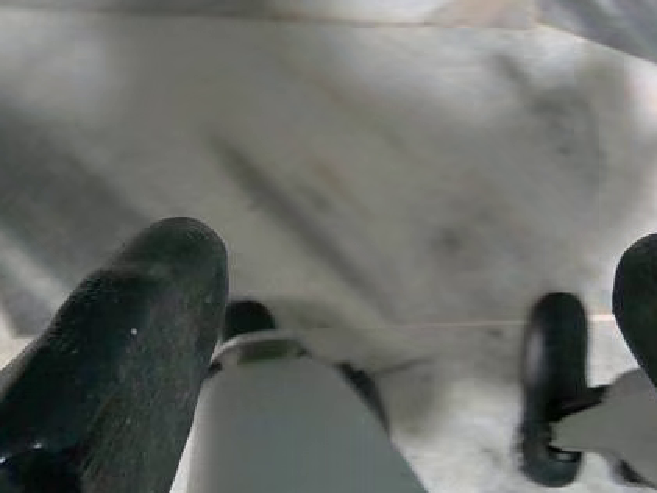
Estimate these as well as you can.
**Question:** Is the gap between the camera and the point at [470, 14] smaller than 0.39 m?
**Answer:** No

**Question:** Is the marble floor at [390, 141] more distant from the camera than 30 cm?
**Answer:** Yes

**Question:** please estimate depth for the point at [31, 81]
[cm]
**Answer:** ~63.7 cm

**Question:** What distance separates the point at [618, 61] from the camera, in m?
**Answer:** ~0.666 m

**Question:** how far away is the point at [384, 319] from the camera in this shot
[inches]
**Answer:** ~25.5 in

